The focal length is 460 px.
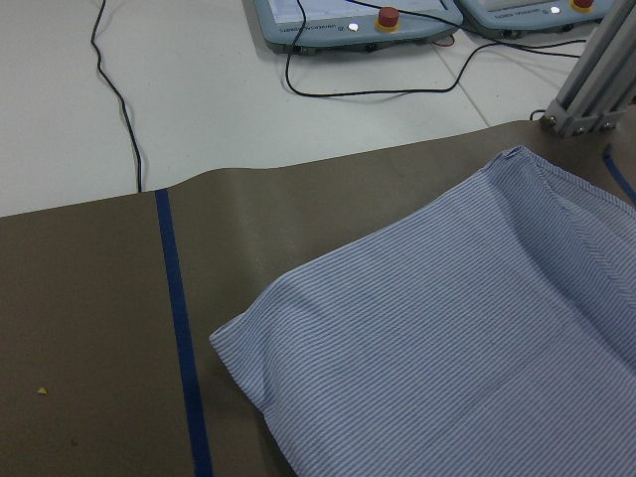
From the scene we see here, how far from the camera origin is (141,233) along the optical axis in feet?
1.16

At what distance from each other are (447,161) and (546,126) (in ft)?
0.37

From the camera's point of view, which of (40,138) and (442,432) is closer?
(442,432)

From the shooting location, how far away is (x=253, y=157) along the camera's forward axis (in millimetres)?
548

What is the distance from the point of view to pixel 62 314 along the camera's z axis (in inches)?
12.37

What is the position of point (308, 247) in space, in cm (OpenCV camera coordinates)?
(-0.8, 0.5, 35.7)

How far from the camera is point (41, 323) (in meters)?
0.31

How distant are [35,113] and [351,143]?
0.39 m

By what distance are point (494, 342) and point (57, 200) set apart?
0.45 m

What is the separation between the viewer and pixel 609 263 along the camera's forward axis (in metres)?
0.36

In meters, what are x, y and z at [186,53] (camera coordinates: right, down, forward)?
(-0.185, -0.263, 0.646)

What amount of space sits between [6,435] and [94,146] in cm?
35.9

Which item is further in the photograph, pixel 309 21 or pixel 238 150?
pixel 309 21

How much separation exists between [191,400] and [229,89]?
44.0 centimetres

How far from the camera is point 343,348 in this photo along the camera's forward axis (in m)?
0.30

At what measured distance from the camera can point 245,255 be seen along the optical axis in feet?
1.14

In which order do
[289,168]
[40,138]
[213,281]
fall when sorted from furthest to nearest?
1. [40,138]
2. [289,168]
3. [213,281]

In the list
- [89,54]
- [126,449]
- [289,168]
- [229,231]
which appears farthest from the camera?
[89,54]

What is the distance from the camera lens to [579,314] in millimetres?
339

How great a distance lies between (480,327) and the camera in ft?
1.08

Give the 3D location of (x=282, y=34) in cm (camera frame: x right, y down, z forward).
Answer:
(-4.9, -28.4, 63.3)

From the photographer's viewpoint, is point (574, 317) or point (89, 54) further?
point (89, 54)

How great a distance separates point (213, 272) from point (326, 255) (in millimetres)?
86
